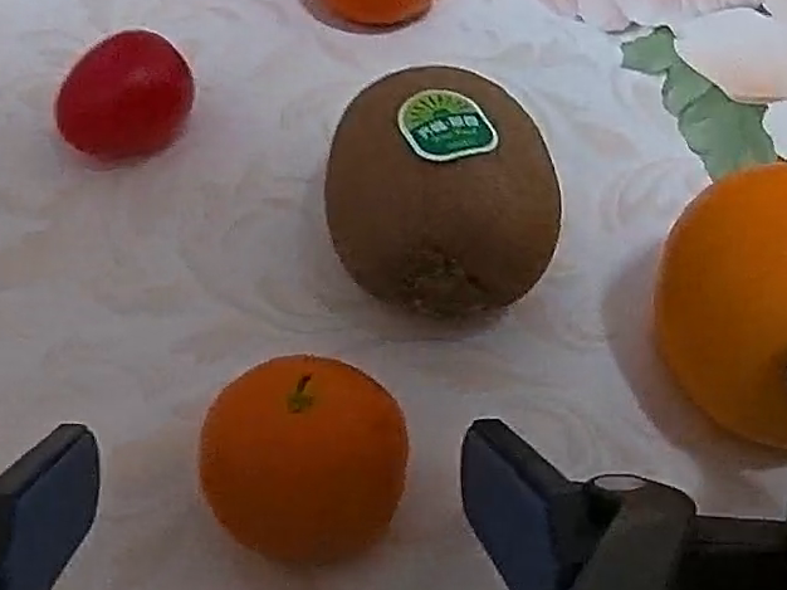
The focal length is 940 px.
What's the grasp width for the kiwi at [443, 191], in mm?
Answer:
48 mm
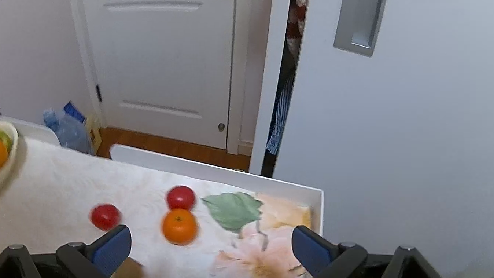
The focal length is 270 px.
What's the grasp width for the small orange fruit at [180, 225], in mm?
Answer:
37 mm
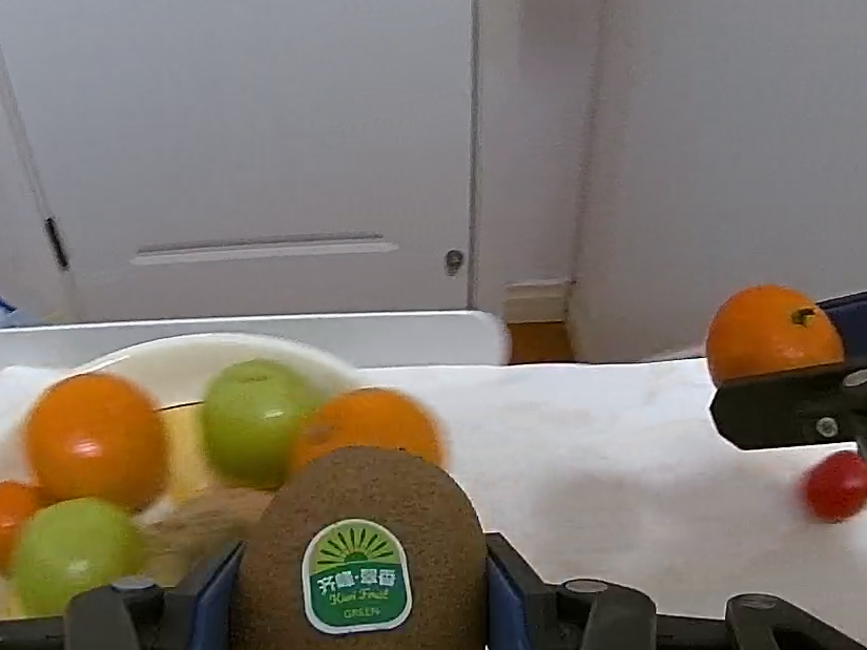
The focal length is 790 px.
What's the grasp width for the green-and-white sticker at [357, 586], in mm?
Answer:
17 mm
